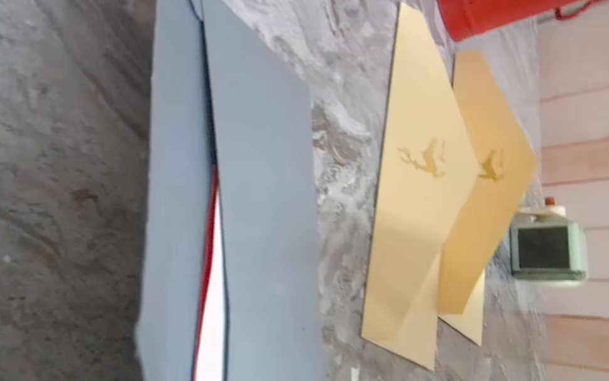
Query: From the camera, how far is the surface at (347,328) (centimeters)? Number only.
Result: 24.1
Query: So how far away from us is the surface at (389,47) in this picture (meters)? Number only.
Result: 0.319
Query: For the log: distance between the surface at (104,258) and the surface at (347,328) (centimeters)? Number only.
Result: 15.5
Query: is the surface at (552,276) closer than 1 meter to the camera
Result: Yes.
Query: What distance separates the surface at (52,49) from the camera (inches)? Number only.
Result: 4.4
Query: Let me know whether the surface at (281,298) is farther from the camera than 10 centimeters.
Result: Yes.
